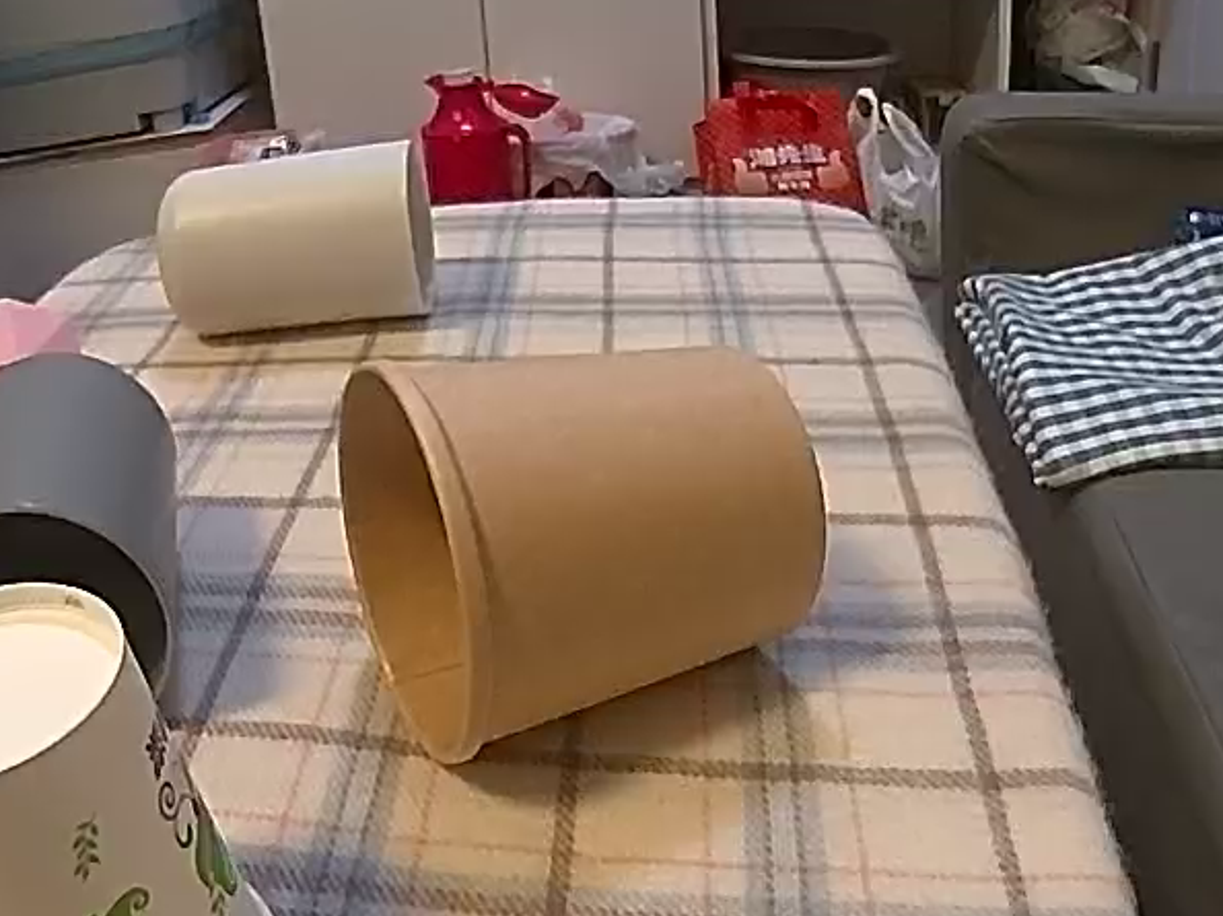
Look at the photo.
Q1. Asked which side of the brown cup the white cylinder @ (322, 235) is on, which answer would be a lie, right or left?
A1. right

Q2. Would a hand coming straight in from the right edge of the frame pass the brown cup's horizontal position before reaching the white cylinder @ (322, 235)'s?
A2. yes

